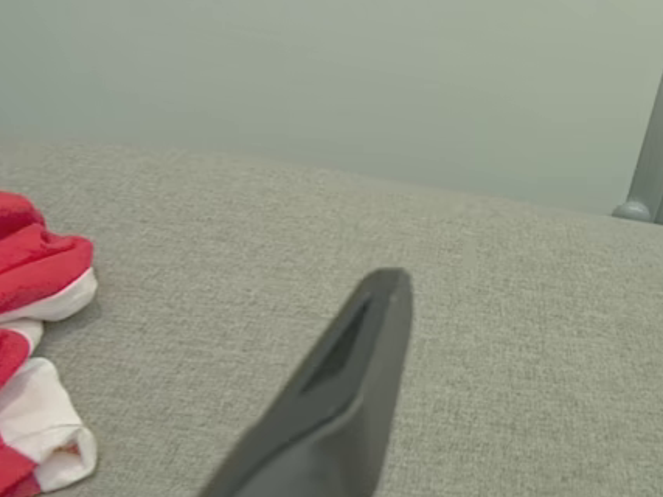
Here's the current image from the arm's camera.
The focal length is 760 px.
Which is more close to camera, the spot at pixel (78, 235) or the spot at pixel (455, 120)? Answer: The spot at pixel (78, 235)
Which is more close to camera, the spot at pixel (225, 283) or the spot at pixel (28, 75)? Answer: The spot at pixel (225, 283)
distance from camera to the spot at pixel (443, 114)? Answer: 71.5 cm
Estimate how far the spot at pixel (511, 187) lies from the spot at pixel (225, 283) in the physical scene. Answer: 46.0 cm
